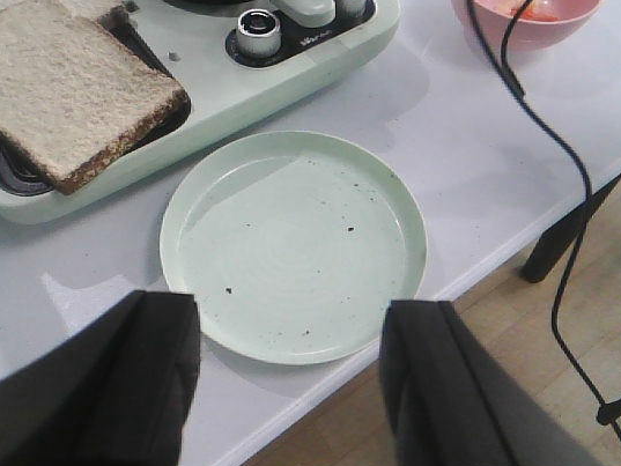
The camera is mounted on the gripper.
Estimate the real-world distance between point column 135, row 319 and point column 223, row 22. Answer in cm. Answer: 38.9 cm.
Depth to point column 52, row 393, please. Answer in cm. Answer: 7.7 cm.
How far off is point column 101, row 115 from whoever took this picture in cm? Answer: 36.7 cm.
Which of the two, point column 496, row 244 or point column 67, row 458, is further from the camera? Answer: Point column 496, row 244.
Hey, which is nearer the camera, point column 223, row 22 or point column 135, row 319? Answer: Point column 135, row 319.
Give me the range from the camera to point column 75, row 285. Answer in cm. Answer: 38.9 cm.
